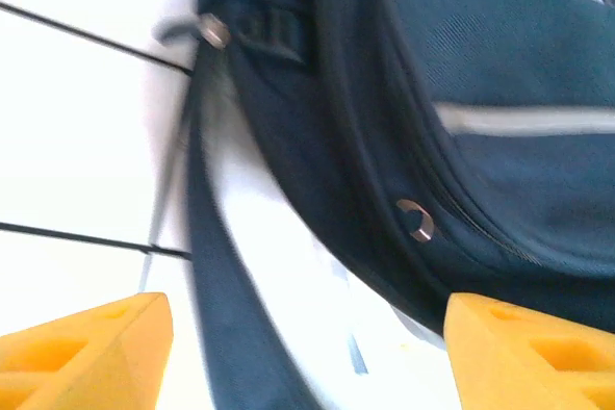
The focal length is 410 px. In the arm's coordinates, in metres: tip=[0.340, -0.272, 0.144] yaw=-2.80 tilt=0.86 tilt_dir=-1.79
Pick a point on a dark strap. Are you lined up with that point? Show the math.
Dark strap: at (227, 306)
Where the gripper would land if lowered vertically: (165, 283)
Offset right in the picture ≈ 0.021 m
Offset up in the picture ≈ -0.010 m
Picture right, in the arm's axes = (cos(yaw), sin(yaw)) = (cos(-2.80), sin(-2.80)) = (-0.942, -0.335)
Picture up, in the arm's axes = (-sin(yaw), cos(yaw)) = (0.335, -0.942)
Move = offset right × picture right + offset up × picture up = 0.021 × (-0.942, -0.335) + (-0.010) × (0.335, -0.942) = (-0.023, 0.002) m
Goal = tip + move = (0.340, -0.272) + (-0.023, 0.002) = (0.317, -0.270) m
Distance to move = √((-0.023)² + 0.002²) = 0.023 m
Lined up (within 0.02 m)? 0.023 ≥ 0.02, so no
